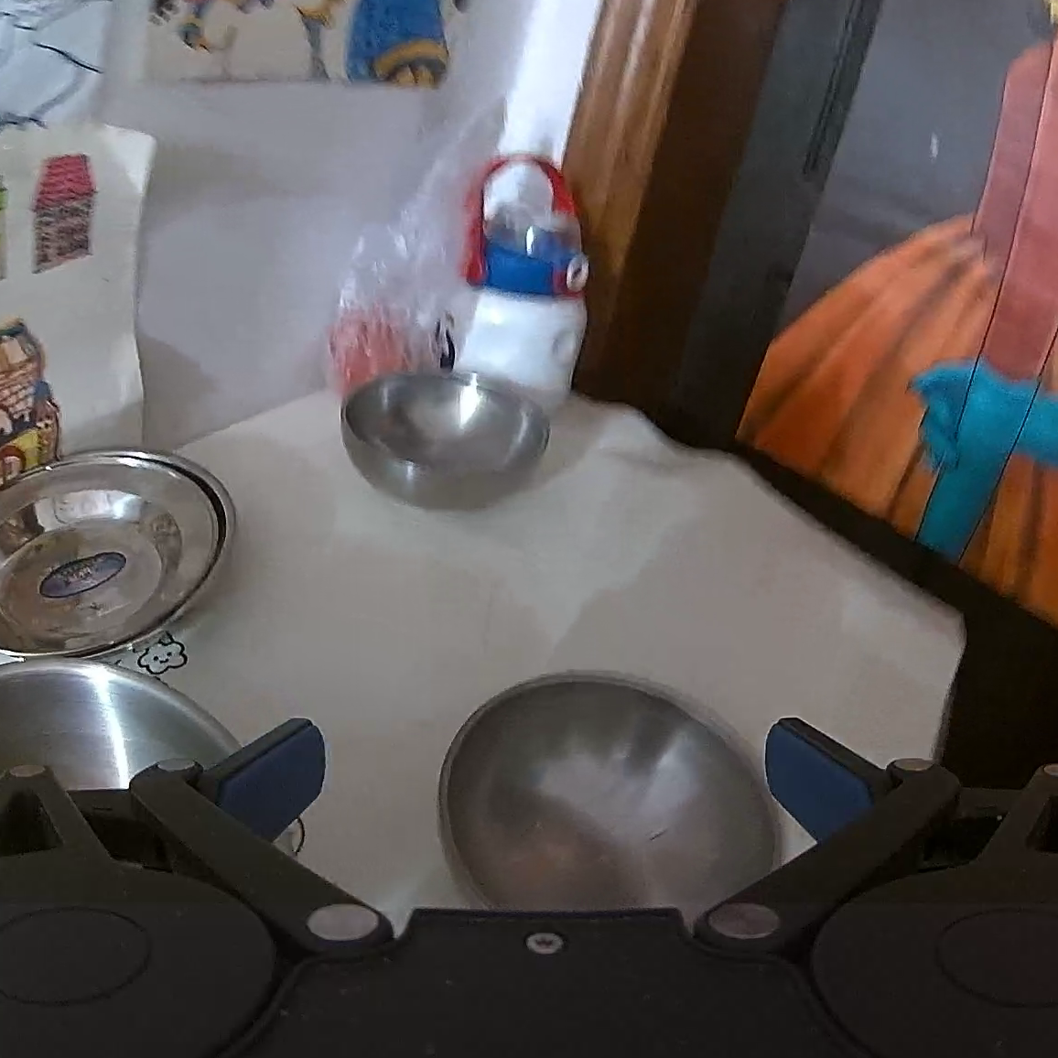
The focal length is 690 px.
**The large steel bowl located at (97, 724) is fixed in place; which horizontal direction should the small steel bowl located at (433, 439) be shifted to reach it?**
Left

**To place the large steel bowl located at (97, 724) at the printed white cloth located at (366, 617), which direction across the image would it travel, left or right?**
Right

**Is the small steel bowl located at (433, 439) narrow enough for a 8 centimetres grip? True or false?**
False

